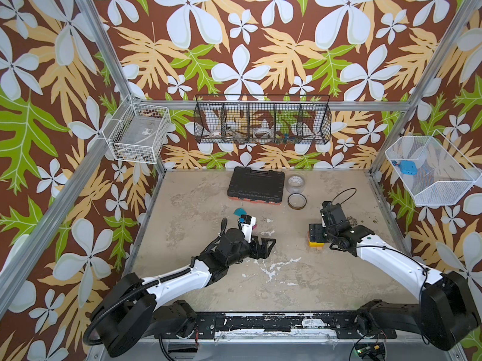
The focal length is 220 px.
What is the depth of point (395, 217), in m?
1.087
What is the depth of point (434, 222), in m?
0.833
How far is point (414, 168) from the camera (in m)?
0.874
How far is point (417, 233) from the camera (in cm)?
92.3
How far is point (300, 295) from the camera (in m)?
0.825
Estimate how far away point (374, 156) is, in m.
1.201
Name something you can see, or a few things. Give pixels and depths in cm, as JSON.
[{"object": "clear tape roll", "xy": [295, 183], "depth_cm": 116.4}, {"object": "brown tape roll", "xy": [296, 201], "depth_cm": 109.3}, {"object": "black tool case", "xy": [264, 187], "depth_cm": 108.7}, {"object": "blue object in basket", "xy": [407, 167], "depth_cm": 87.3}]
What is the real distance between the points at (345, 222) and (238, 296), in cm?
47.7
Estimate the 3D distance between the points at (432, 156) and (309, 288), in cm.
68.8
